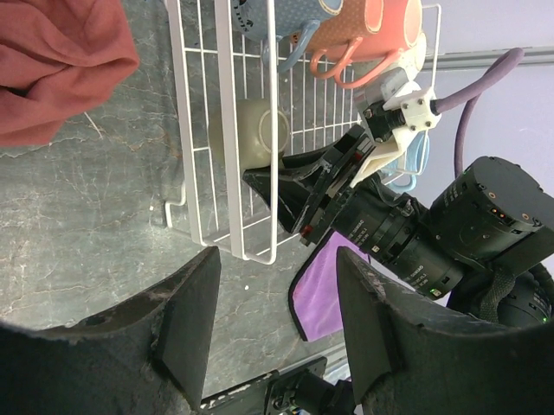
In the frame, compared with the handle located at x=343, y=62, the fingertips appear lower.
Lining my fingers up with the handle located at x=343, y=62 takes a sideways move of 0.071 metres to the right.
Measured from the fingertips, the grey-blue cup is 0.223 metres away.
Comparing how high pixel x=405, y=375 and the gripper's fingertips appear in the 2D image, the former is lower.
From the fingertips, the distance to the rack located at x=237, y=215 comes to 0.129 metres.
